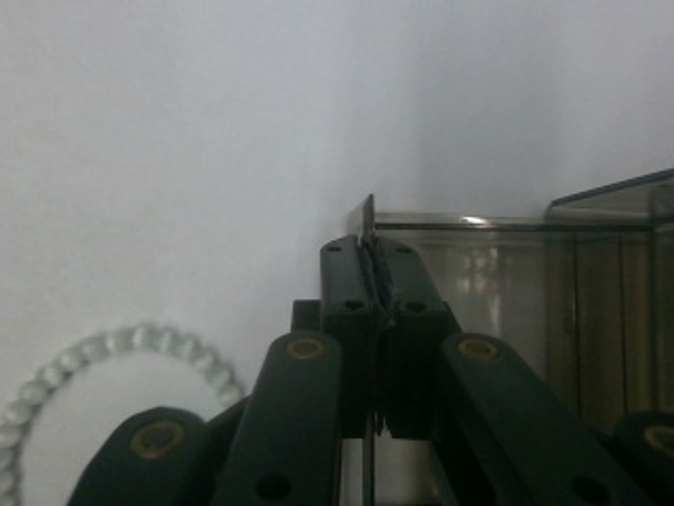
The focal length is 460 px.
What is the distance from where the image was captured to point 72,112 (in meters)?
0.117

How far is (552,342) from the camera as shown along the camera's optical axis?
13.3 centimetres

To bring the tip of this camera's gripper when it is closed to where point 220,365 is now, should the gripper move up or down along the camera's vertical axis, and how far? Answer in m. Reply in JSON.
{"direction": "down", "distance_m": 0.023}

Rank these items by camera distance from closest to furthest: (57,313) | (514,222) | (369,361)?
(369,361)
(57,313)
(514,222)

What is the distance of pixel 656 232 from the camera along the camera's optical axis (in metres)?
0.101

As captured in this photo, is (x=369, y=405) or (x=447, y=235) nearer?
(x=369, y=405)

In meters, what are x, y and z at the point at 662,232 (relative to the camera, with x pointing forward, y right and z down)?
(0.100, 0.069, -0.004)

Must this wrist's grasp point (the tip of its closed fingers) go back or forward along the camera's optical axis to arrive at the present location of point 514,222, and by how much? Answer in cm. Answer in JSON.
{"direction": "forward", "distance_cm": 2.2}

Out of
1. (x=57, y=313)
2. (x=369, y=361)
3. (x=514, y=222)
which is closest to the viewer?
(x=369, y=361)

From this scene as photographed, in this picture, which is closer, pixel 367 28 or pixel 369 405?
pixel 369 405

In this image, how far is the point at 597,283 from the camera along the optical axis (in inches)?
5.28

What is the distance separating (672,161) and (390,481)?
0.129 metres

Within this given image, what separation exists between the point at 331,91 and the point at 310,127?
0.040ft

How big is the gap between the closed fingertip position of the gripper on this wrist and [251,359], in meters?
0.036

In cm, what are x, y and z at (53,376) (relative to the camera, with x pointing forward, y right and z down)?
(11.2, -7.2, 3.1)

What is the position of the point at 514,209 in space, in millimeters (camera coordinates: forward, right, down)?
(136, 52, -13)

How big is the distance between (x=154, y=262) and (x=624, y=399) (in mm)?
137

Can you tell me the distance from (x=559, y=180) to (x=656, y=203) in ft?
0.134

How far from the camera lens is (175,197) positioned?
12.0cm

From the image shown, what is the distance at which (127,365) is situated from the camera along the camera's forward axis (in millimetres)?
116

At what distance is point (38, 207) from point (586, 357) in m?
0.155

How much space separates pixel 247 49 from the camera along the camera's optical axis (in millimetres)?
125

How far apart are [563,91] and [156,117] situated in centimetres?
11.9

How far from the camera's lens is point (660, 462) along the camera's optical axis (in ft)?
0.168

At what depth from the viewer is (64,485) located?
0.112 meters

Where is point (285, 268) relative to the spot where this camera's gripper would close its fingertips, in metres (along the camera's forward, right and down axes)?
(0.011, -0.018, -0.002)

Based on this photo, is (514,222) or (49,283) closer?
(49,283)
